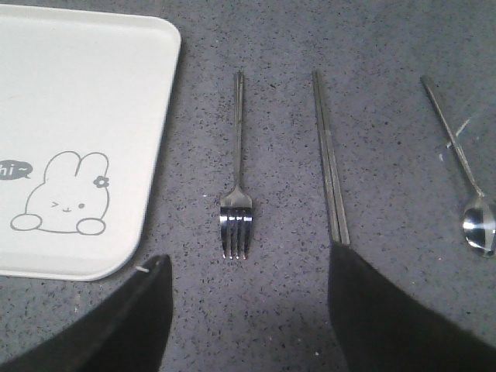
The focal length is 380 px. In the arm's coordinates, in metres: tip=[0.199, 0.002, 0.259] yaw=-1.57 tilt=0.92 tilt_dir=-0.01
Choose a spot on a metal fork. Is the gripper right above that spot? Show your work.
Metal fork: at (235, 216)
Spot straight below the gripper: (251, 355)
Error right in the image ≈ -0.011 m
Error up in the image ≈ 0.092 m
Image right, in the arm's axes = (cos(yaw), sin(yaw)) = (cos(-1.57), sin(-1.57)) = (0.001, -1.000)
Image up, in the arm's axes = (-sin(yaw), cos(yaw)) = (1.000, 0.001)
Move = error right × image right + error up × image up = -0.011 × (0.001, -1.000) + 0.092 × (1.000, 0.001) = (0.092, 0.011) m
Target = tip + move = (0.199, 0.002) + (0.092, 0.011) = (0.291, 0.013) m
Length of the move = √(0.092² + 0.011²) = 0.093 m
Lined up (within 0.02 m)? 0.093 ≥ 0.02, so no
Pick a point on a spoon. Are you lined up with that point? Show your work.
Spoon: at (479, 220)
Spot straight below the gripper: (251, 355)
Error right in the image ≈ 0.176 m
Error up in the image ≈ 0.092 m
Image right, in the arm's axes = (cos(yaw), sin(yaw)) = (cos(-1.57), sin(-1.57)) = (0.001, -1.000)
Image up, in the arm's axes = (-sin(yaw), cos(yaw)) = (1.000, 0.001)
Move = error right × image right + error up × image up = 0.176 × (0.001, -1.000) + 0.092 × (1.000, 0.001) = (0.092, -0.176) m
Target = tip + move = (0.199, 0.002) + (0.092, -0.176) = (0.291, -0.174) m
Length of the move = √(0.092² + (-0.176)²) = 0.199 m
Lined up (within 0.02 m)? 0.199 ≥ 0.02, so no
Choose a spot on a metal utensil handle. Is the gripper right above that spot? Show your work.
Metal utensil handle: at (429, 85)
Spot straight below the gripper: (251, 355)
Error right in the image ≈ 0.177 m
Error up in the image ≈ 0.237 m
Image right, in the arm's axes = (cos(yaw), sin(yaw)) = (cos(-1.57), sin(-1.57)) = (0.001, -1.000)
Image up, in the arm's axes = (-sin(yaw), cos(yaw)) = (1.000, 0.001)
Move = error right × image right + error up × image up = 0.177 × (0.001, -1.000) + 0.237 × (1.000, 0.001) = (0.237, -0.177) m
Target = tip + move = (0.199, 0.002) + (0.237, -0.177) = (0.436, -0.175) m
Length of the move = √(0.237² + (-0.177)²) = 0.296 m
Lined up (within 0.02 m)? 0.296 ≥ 0.02, so no
